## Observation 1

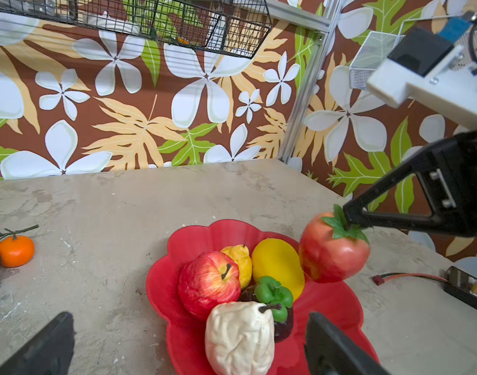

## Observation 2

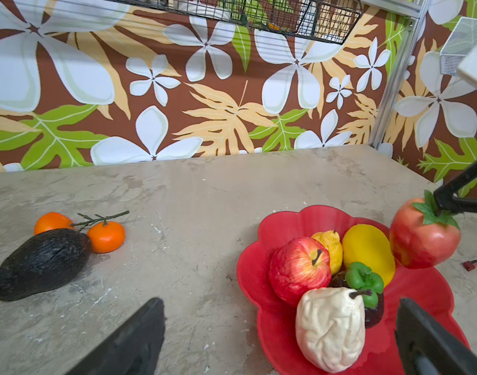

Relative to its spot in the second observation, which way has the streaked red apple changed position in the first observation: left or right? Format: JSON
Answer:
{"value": "left"}
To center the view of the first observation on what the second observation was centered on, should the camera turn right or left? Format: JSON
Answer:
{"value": "left"}
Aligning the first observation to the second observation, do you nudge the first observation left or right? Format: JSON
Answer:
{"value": "right"}
